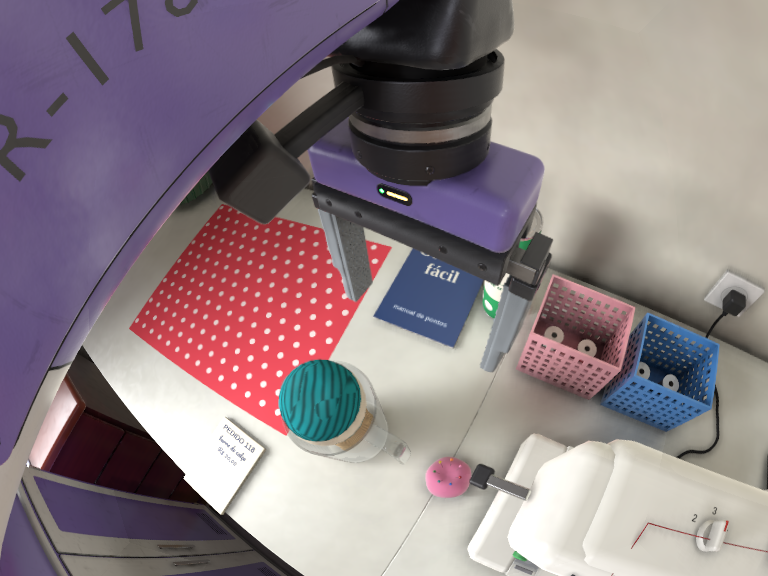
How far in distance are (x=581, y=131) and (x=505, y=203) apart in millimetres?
385

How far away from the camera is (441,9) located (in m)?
0.088

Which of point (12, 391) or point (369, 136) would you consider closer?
point (12, 391)

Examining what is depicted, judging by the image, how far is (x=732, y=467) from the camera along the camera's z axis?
1.230 ft

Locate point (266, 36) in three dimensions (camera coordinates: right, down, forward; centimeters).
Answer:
(-1.8, -3.8, 4.6)

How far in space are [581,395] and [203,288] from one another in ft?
2.497

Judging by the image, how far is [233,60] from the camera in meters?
0.044

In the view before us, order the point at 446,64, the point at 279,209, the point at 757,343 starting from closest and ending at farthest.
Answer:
the point at 446,64 → the point at 279,209 → the point at 757,343

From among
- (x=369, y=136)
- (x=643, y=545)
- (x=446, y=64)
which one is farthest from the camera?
(x=643, y=545)

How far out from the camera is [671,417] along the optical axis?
412mm

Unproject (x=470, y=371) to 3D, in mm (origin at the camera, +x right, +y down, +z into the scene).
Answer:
(135, 131, 569)

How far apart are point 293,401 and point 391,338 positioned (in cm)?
26.9

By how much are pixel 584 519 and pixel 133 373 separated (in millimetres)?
826

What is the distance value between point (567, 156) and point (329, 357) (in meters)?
0.486

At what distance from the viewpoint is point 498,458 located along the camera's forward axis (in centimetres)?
48.8

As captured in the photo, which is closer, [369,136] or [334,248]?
[369,136]

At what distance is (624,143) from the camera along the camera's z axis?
386 millimetres

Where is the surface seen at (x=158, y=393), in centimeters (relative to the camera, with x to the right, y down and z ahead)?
(-44.8, 21.0, 63.6)

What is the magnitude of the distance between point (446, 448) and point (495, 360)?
32.7 centimetres

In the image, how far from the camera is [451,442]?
0.514 m

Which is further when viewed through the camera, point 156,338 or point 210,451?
point 156,338

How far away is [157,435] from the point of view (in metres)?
0.587

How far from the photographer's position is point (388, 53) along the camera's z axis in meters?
0.104
